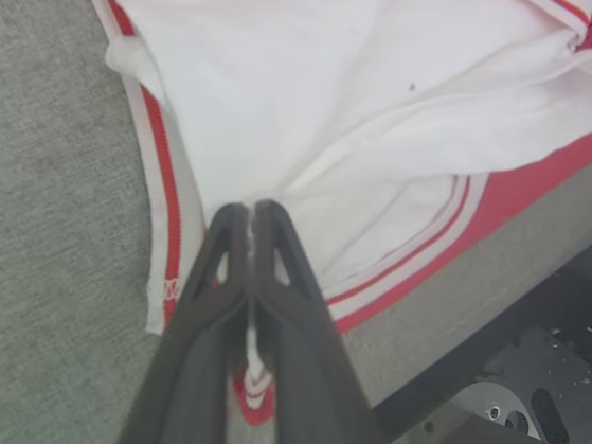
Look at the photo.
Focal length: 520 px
Q1. Which one's nearer, the point at (79, 302) or the point at (530, 334)?
A1. The point at (79, 302)

Q2. What's the range from the camera to the point at (50, 162) in millimetres? A rough figure will do.
A2. 146 mm

Q3. How far into the scene is the white sleeve seen at (358, 92), counting from the camera in millimetres? A rough figure will do.
A3. 162 mm

Q4. Which of the point at (90, 419) and the point at (558, 373) is at the greater distance from the camera?
A4. The point at (558, 373)

Q5. In the actual world, the white sleeve seen at (358, 92) is how far from the point at (232, 165) in millimetres? A rough figure will do.
A5. 48 mm

